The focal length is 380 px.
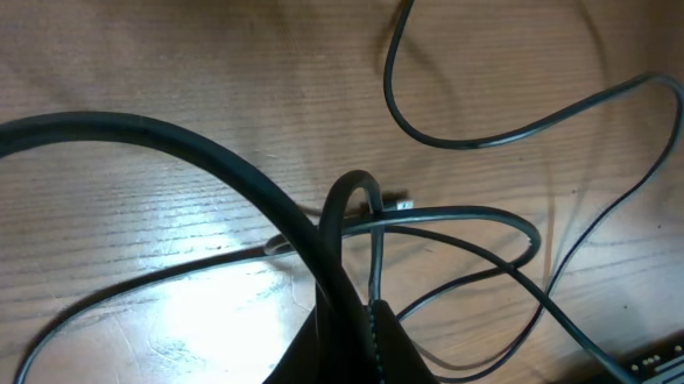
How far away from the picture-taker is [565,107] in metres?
0.28

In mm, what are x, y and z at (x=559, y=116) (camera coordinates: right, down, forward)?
(164, -57, 278)

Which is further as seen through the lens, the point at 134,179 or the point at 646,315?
the point at 646,315

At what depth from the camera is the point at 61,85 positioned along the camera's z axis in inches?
6.81

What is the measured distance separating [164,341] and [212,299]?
37mm

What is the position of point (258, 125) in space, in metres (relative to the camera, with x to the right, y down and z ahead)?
(-0.046, -0.037, 0.207)

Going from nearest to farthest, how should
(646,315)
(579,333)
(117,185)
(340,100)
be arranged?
1. (117,185)
2. (340,100)
3. (579,333)
4. (646,315)

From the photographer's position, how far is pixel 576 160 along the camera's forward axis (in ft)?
0.98

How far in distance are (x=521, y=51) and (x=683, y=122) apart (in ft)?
0.68

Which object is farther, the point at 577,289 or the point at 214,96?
the point at 577,289

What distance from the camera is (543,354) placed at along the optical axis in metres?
0.36

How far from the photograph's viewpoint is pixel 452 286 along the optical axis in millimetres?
292

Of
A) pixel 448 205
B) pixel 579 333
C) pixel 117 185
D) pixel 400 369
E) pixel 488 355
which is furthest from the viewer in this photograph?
pixel 579 333

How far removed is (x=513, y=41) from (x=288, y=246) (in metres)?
0.20

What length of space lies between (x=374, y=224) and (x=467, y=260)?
98 millimetres

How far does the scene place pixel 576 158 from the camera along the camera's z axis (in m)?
0.30

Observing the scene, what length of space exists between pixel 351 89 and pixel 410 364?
180 mm

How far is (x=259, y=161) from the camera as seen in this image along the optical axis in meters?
0.21

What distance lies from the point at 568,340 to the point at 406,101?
12.03 inches

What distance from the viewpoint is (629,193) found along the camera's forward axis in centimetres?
33.4

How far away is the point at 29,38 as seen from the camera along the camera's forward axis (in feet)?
0.54

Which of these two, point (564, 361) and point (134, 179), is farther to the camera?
point (564, 361)

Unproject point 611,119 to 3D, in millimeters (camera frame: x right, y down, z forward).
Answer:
(219, -59, 299)
